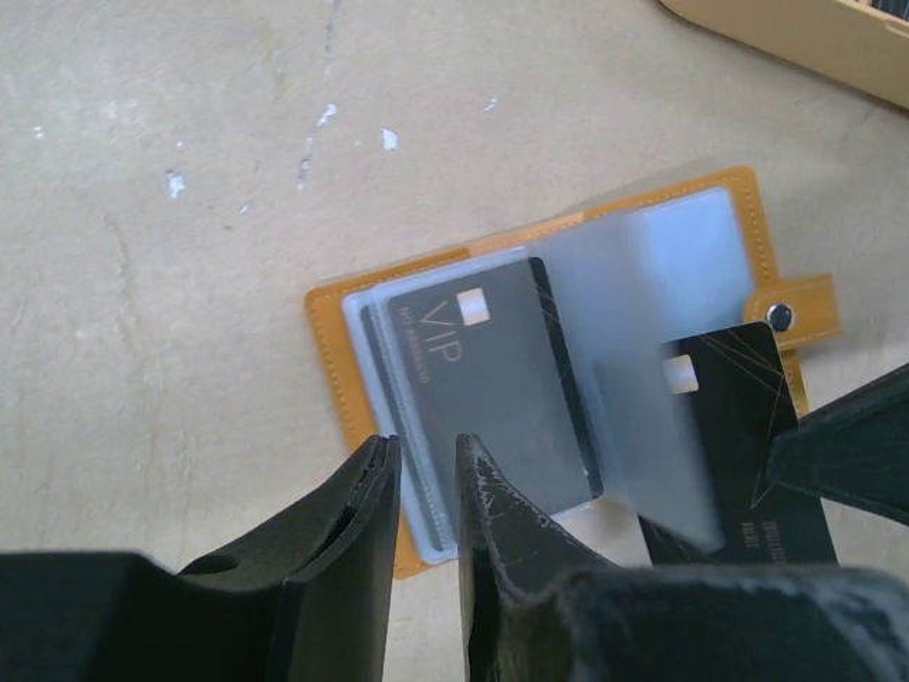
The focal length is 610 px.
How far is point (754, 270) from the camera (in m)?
0.22
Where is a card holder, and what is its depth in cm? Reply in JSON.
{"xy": [773, 294], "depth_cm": 19.1}
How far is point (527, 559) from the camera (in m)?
0.07
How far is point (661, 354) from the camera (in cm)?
18.2
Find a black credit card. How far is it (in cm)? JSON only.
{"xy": [476, 327], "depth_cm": 19.8}
